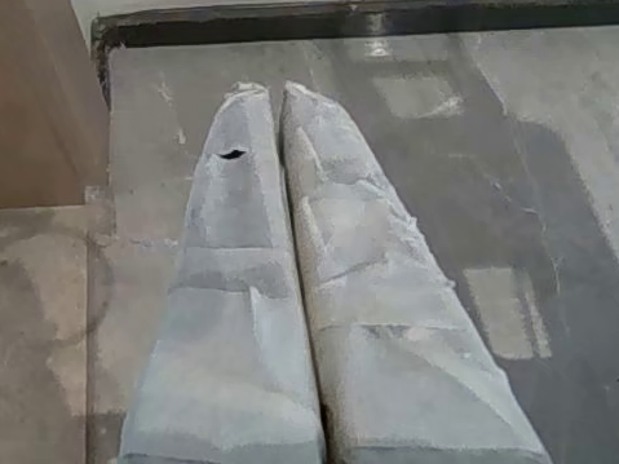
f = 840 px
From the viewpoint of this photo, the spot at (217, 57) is 75 centimeters away.
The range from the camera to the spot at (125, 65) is 74 centimeters.
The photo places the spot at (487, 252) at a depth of 72 centimeters.
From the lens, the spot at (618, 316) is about 72 centimeters away.
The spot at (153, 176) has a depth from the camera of 71 centimeters.
